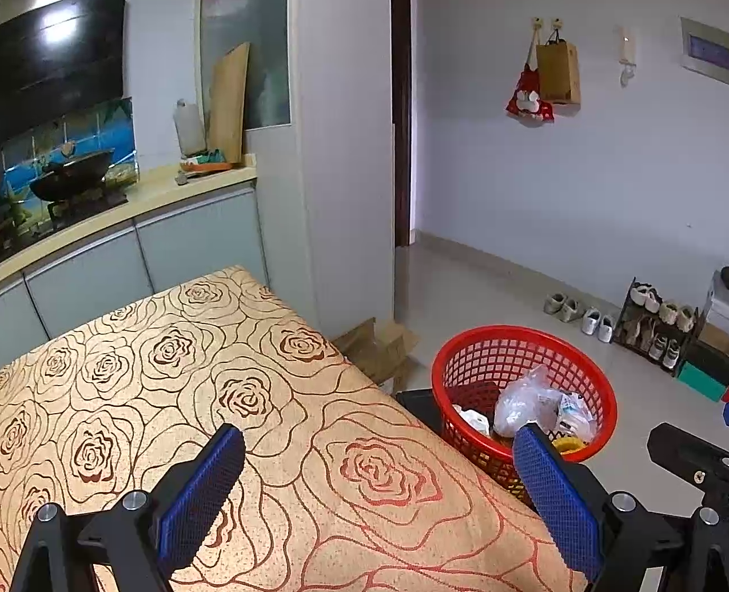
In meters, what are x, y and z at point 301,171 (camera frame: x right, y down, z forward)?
(-0.154, -0.308, 0.819)

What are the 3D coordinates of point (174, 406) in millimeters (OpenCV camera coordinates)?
(-191, 105, 302)

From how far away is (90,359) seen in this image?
368mm

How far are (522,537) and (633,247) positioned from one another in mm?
1782

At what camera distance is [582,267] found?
5.435 ft

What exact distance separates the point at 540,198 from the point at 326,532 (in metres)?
1.951

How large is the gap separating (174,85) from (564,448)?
1.660 meters

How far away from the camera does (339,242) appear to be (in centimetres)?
97.9

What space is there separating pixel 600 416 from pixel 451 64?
214.0 cm

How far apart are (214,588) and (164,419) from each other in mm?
178

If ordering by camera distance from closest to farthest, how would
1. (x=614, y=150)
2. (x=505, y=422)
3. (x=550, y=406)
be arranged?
1. (x=550, y=406)
2. (x=505, y=422)
3. (x=614, y=150)

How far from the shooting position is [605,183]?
1395 millimetres

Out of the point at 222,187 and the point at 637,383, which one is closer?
the point at 222,187

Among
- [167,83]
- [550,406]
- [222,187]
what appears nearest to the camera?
[550,406]

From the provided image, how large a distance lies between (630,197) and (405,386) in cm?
142.0

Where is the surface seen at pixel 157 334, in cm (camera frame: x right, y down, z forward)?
(-27.9, 4.4, 41.5)

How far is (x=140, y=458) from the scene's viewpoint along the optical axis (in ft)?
0.797

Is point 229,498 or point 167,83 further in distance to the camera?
point 167,83

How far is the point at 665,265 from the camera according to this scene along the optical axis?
126.3 centimetres

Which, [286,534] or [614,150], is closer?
[286,534]

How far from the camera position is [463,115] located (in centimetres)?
186.5

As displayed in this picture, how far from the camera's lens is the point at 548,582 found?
147 millimetres

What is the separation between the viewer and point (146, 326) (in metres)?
0.436
